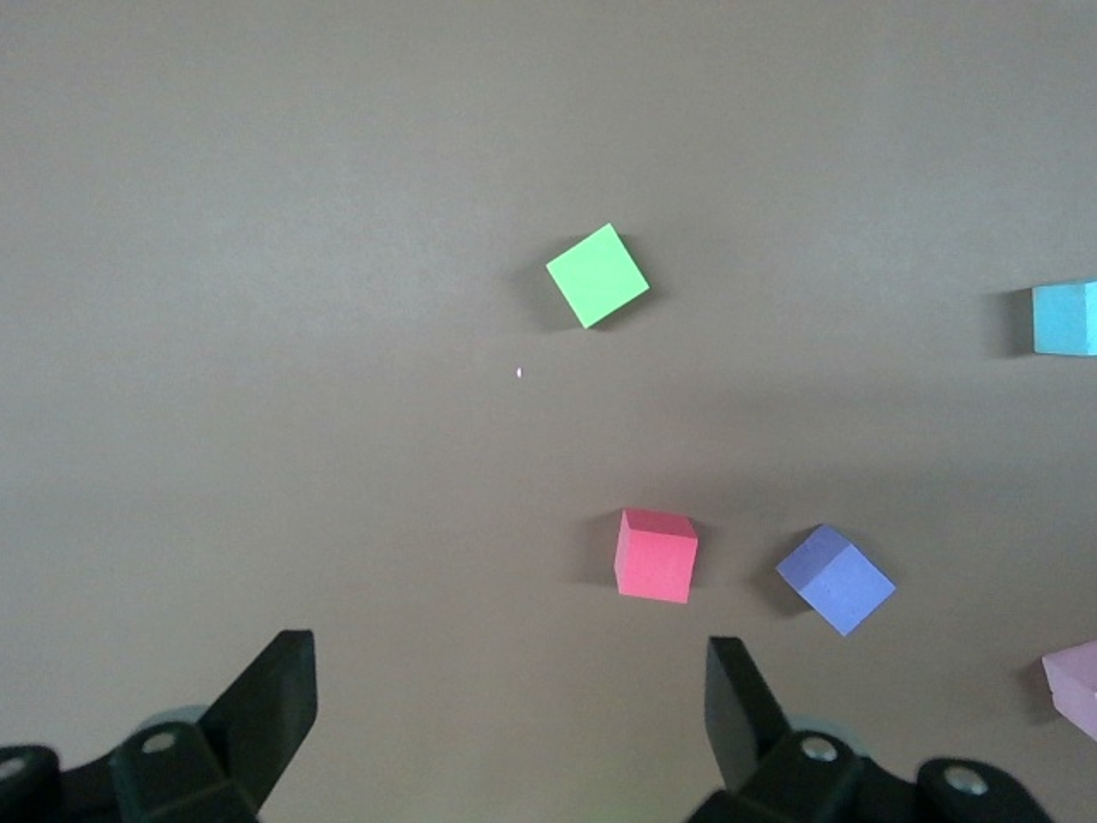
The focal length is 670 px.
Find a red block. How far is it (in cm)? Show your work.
Position in the image: (655, 552)
Endpoints: (649, 599), (661, 512)
Apparent size = sqrt((661 - 649)^2 + (599 - 512)^2) = 88 px
True size ≈ 7.9 cm
Distance = focal length * true size / apparent size = 670 * 7.9 / 88 = 60.1 cm
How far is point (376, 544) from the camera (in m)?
0.635
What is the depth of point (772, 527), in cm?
62.6
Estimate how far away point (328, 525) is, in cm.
63.3
